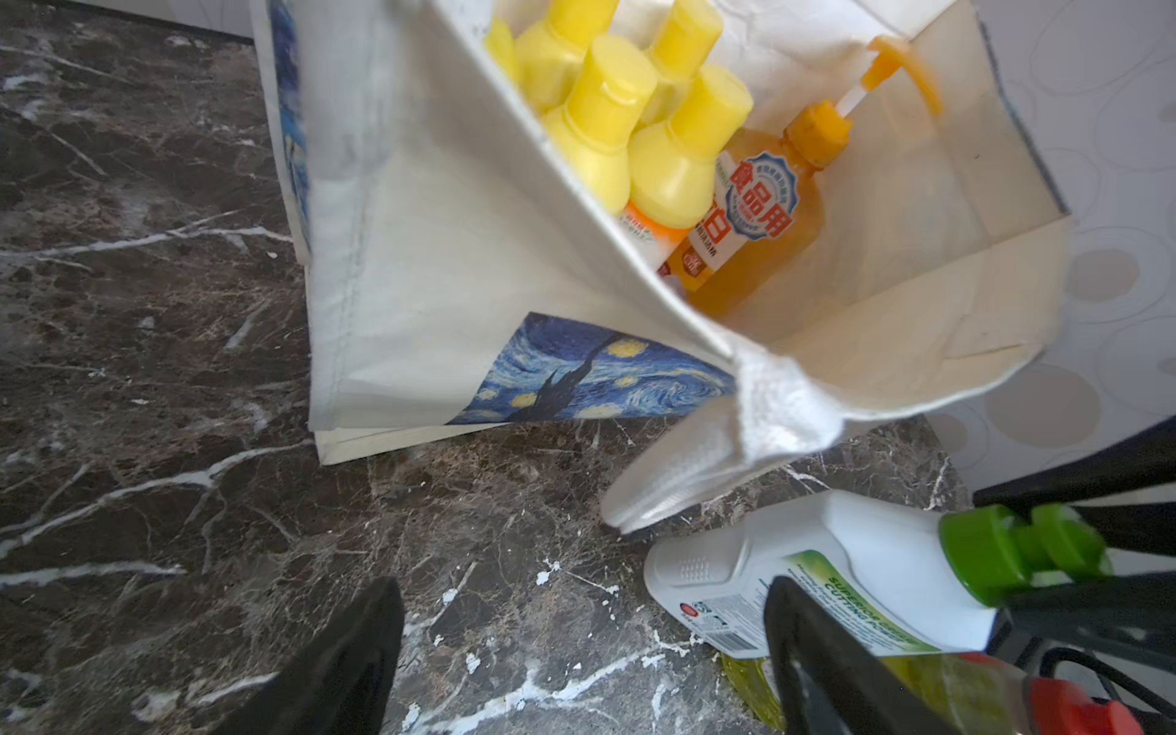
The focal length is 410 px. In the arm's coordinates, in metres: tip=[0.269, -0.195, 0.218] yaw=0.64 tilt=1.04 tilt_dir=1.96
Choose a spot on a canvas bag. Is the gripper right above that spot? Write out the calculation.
Canvas bag: pixel (492, 310)
Spot straight below the gripper: (452, 612)
Gap right in the image ≈ -0.028 m (measured parallel to the ground, though from here the point appears right of the landing spot)
Gap up in the image ≈ 0.072 m
Image right, in the arm's axes = (cos(yaw), sin(yaw)) = (cos(0.64), sin(0.64)) = (0.802, 0.597)
Image up, in the arm's axes = (-sin(yaw), cos(yaw)) = (-0.597, 0.802)
Move = gap right * image right + gap up * image up = -0.028 * (0.802, 0.597) + 0.072 * (-0.597, 0.802) = (-0.065, 0.041) m
Goal = tip + move = (0.269, -0.195) + (-0.065, 0.041) = (0.204, -0.154) m
Length of the move = sqrt((-0.065)^2 + 0.041^2) = 0.077 m
Lined up (within 0.02 m)? 0.077 >= 0.02, so no
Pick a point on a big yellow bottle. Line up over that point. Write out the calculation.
Big yellow bottle: pixel (761, 223)
Spot straight below the gripper: (452, 612)
Gap right in the image ≈ 0.145 m
Gap up in the image ≈ 0.211 m
Image right, in the arm's axes = (cos(yaw), sin(yaw)) = (cos(0.64), sin(0.64)) = (0.802, 0.597)
Image up, in the arm's axes = (-sin(yaw), cos(yaw)) = (-0.597, 0.802)
Move = gap right * image right + gap up * image up = 0.145 * (0.802, 0.597) + 0.211 * (-0.597, 0.802) = (-0.010, 0.256) m
Goal = tip + move = (0.269, -0.195) + (-0.010, 0.256) = (0.259, 0.061) m
Length of the move = sqrt((-0.010)^2 + 0.256^2) = 0.256 m
Lined up before moving (within 0.02 m)? 0.256 >= 0.02, so no
